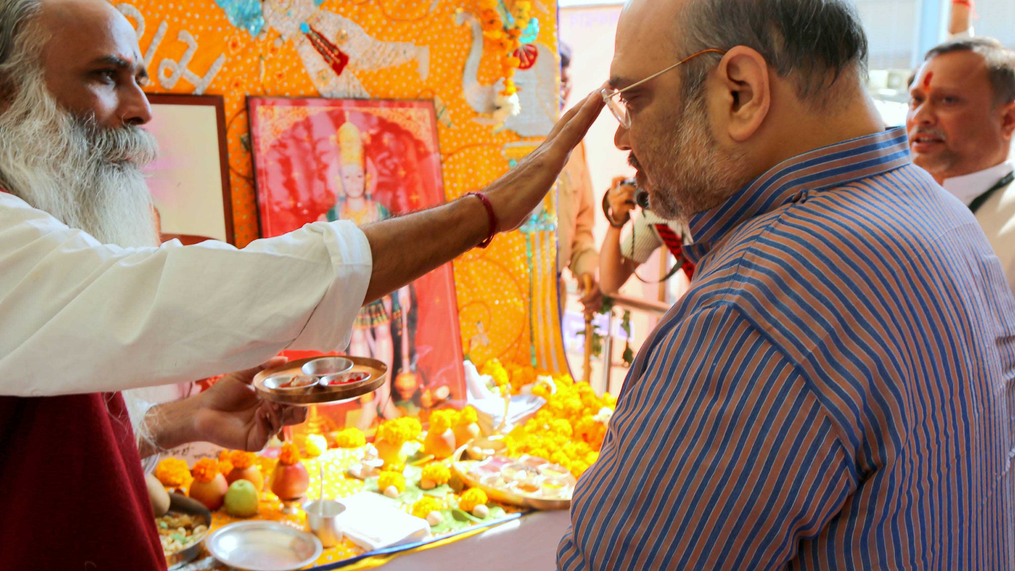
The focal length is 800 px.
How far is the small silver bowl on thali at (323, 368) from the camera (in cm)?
200.4
